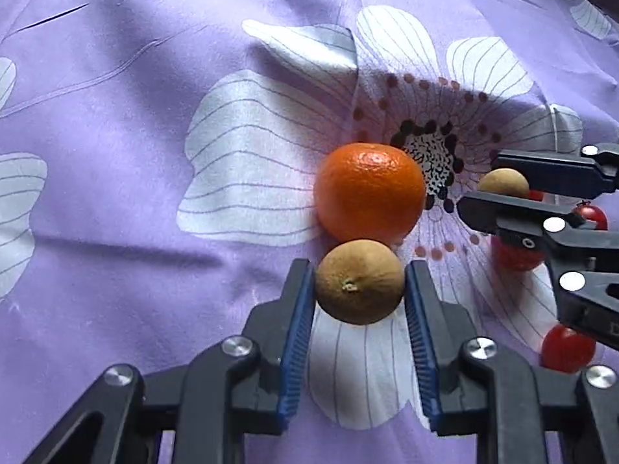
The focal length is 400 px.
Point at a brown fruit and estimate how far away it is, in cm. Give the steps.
Pixel: (361, 280)
Endpoints: (315, 282), (403, 282)
Size in the image = 403 - 315 = 88 px
True size ~ 2.6 cm
Distance = focal length * true size / size in the image = 400 * 2.6 / 88 = 11.8 cm
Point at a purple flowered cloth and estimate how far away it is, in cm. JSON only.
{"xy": [87, 139], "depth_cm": 14.7}
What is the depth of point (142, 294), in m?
0.111
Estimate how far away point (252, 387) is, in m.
0.071
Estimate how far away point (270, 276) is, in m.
0.129
